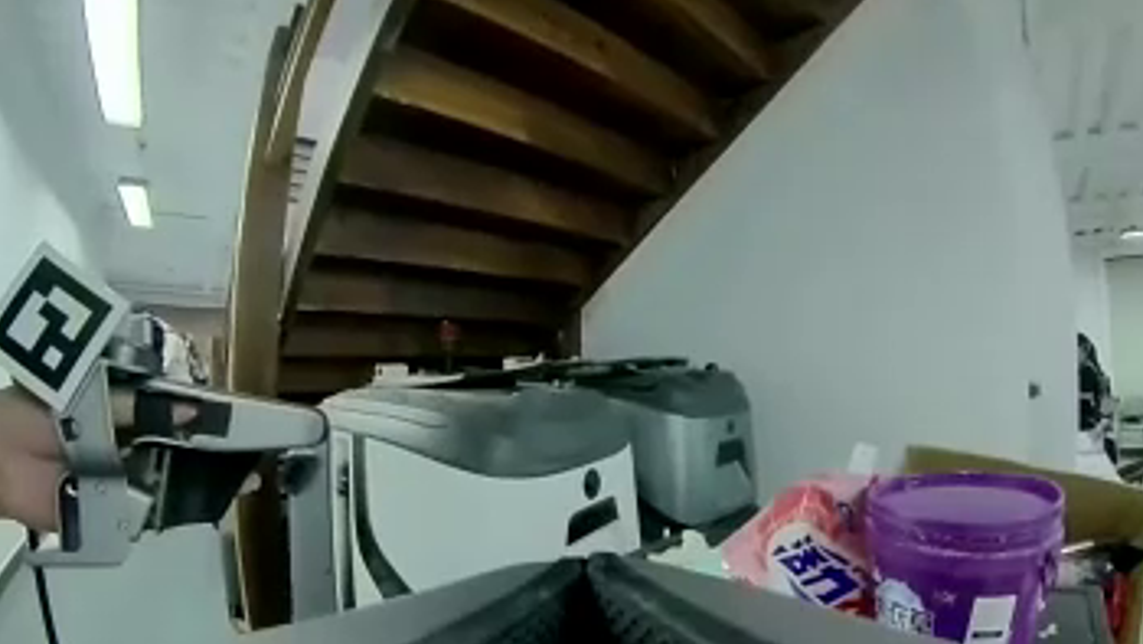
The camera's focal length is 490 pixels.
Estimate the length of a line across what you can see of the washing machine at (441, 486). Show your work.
True size ≈ 52.2 cm
Edges: (339, 500), (630, 463)
Size in pixels = √((630 - 339)² + (500 - 463)²) = 293 px
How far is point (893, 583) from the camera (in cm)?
32.2
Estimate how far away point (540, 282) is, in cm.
201.4
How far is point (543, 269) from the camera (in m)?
1.954
